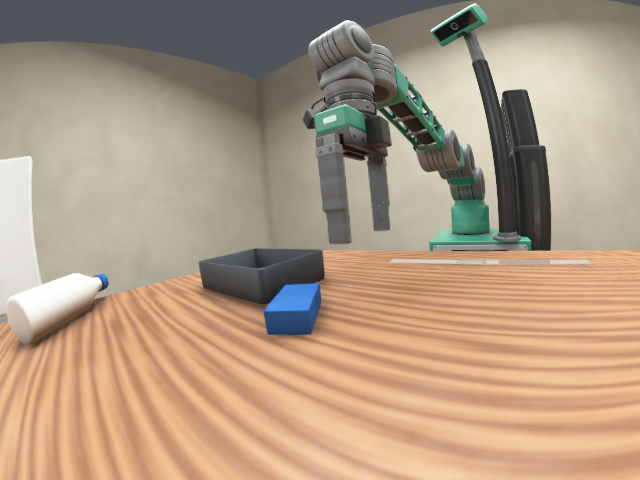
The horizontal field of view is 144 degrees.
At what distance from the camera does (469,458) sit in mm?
71

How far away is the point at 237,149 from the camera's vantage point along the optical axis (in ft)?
8.012

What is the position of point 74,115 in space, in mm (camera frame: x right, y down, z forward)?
(-1846, -936, 1106)

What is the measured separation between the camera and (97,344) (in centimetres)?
19.2

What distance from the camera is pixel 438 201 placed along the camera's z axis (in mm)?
1741

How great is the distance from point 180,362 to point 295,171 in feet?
8.048

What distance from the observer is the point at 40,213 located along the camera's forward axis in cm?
98.2

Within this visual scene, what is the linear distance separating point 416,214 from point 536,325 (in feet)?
5.922

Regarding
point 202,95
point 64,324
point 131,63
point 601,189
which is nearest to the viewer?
point 64,324

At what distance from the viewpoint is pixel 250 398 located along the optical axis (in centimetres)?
14.0

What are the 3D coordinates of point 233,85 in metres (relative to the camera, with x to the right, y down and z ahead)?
(-0.949, -1.695, 2.331)

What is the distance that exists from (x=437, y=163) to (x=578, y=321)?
0.470 meters

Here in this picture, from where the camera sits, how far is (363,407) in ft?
0.412

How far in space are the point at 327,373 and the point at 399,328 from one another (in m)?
0.089

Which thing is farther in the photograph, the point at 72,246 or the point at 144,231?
the point at 144,231

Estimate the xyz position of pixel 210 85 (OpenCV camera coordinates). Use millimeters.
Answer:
(-1117, -1576, 2102)

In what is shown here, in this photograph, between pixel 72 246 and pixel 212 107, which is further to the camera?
pixel 212 107

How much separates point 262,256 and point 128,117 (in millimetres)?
2028

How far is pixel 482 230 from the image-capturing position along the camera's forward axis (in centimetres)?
71.8

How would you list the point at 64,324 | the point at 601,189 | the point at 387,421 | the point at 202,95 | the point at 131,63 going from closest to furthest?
the point at 387,421 < the point at 64,324 < the point at 601,189 < the point at 131,63 < the point at 202,95

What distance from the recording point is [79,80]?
1.060 m

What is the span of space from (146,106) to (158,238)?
3.776 ft
